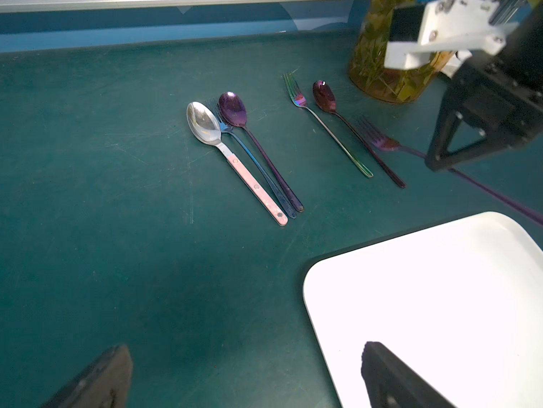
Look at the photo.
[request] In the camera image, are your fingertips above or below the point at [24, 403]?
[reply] above
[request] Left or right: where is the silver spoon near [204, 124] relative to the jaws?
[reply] left
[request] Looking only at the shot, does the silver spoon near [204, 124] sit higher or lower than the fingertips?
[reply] higher
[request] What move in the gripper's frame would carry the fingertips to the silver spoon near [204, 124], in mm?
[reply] left by 58; up by 33; forward by 281
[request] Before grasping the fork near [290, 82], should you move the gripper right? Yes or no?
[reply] yes
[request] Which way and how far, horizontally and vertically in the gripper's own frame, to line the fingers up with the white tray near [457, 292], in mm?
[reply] right by 238; down by 114
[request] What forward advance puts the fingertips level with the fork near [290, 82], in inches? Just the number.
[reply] 15.8
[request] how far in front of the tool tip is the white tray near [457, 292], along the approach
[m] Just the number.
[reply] 0.139
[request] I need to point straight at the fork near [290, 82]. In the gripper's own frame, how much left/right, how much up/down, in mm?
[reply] right by 76; up by 79
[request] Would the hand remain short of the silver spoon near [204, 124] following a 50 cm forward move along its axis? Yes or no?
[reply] no
